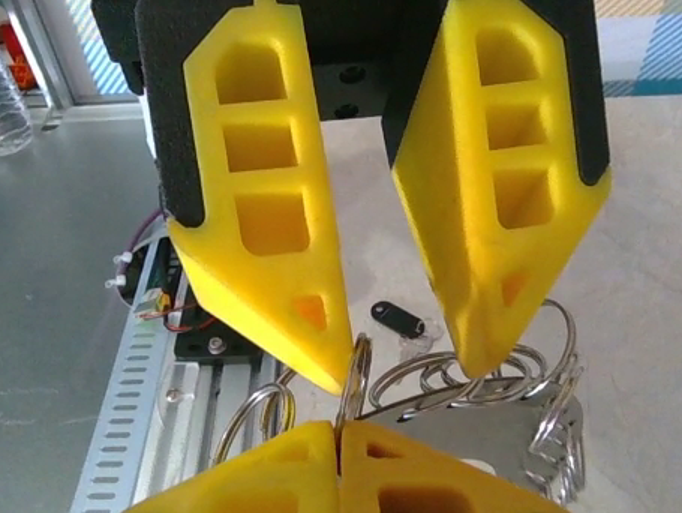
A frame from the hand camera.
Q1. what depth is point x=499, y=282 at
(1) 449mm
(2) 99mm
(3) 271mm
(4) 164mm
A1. 2

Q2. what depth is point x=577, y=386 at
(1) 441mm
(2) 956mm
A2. 1

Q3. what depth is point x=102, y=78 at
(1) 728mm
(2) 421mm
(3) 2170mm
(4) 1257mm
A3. 1

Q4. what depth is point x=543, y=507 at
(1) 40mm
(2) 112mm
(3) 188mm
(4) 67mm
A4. 4

